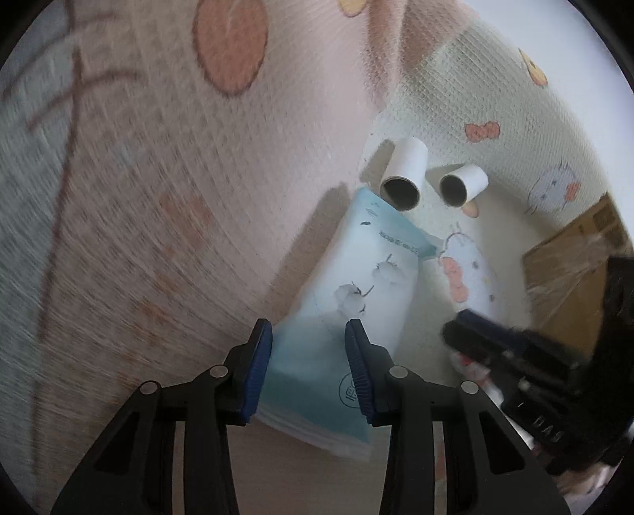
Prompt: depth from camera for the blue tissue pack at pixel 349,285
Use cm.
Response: Estimated at 13.5 centimeters.

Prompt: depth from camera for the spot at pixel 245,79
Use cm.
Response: Estimated at 9.5 centimeters.

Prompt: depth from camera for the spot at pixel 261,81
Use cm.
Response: Estimated at 10.6 centimeters.

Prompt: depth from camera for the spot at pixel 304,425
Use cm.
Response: Estimated at 10.3 centimeters.

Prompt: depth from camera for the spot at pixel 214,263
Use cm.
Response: Estimated at 11.6 centimeters.

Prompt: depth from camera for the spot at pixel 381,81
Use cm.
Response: Estimated at 23.0 centimeters.

